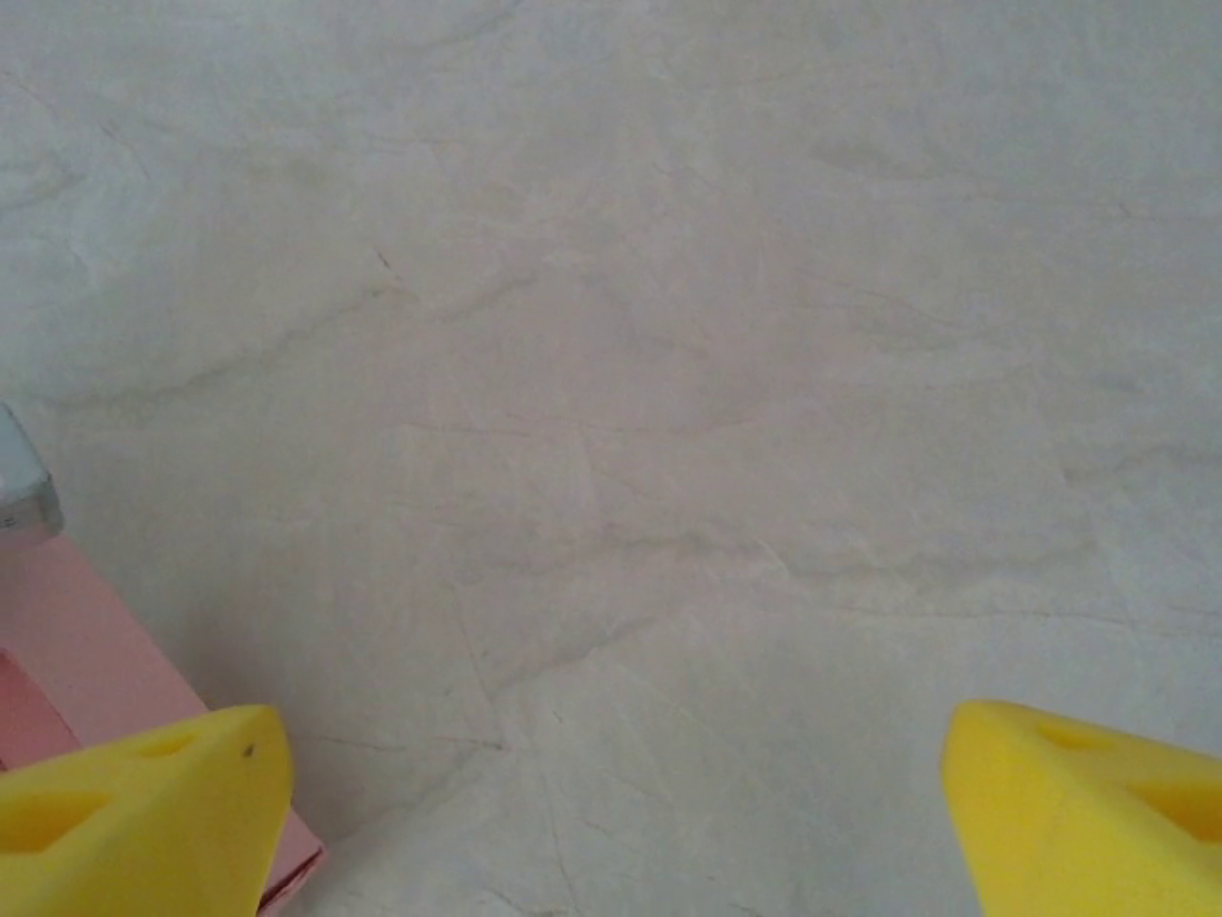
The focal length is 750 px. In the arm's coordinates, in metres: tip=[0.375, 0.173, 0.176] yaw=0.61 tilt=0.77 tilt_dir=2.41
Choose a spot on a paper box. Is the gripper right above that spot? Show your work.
Paper box: at (86, 679)
Spot straight below the gripper: (719, 704)
Offset right in the picture ≈ -0.185 m
Offset up in the picture ≈ 0.008 m
Picture right, in the arm's axes = (cos(yaw), sin(yaw)) = (cos(0.61), sin(0.61)) = (0.820, 0.573)
Picture up, in the arm's axes = (-sin(yaw), cos(yaw)) = (-0.573, 0.820)
Move = offset right * picture right + offset up * picture up = -0.185 * (0.820, 0.573) + 0.008 * (-0.573, 0.820) = (-0.156, -0.099) m
New position = tip + move = (0.375, 0.173) + (-0.156, -0.099) = (0.219, 0.074) m
Distance to move = sqrt((-0.156)^2 + (-0.099)^2) = 0.185 m
Lined up (within 0.02 m)? 0.185 >= 0.02, so no
